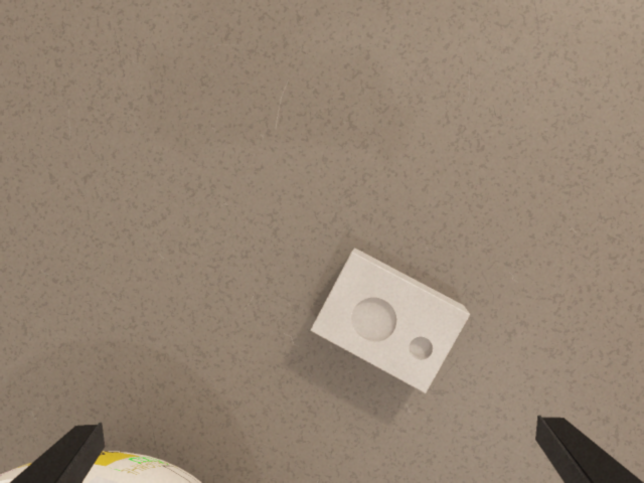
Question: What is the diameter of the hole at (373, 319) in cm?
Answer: 2

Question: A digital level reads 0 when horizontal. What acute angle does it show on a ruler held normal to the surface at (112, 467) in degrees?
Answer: 11

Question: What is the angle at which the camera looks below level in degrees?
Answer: 82

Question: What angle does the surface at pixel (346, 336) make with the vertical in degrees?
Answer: 90

